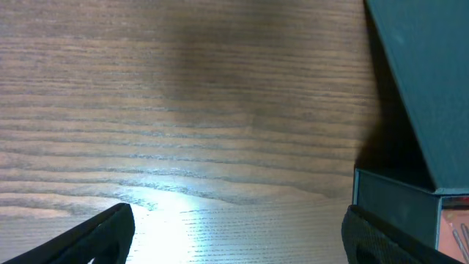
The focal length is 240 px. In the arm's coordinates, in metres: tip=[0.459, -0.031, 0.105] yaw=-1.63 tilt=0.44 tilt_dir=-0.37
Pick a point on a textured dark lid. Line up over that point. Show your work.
Textured dark lid: pixel (422, 26)
Going straight down, the gripper lands at: (215, 166)
Error right in the picture ≈ 0.175 m
Error up in the picture ≈ 0.125 m
Picture right, in the arm's axes = (cos(yaw), sin(yaw)) = (cos(-1.63), sin(-1.63)) = (-0.059, -0.998)
Picture up, in the arm's axes = (-sin(yaw), cos(yaw)) = (0.998, -0.059)
Move = error right × picture right + error up × picture up = 0.175 × (-0.059, -0.998) + 0.125 × (0.998, -0.059) = (0.114, -0.182) m
New position = tip + move = (0.459, -0.031) + (0.114, -0.182) = (0.573, -0.213) m
Length of the move = √(0.114² + (-0.182)²) = 0.215 m
Already lined up (within 0.02 m)? 0.215 ≥ 0.02, so no
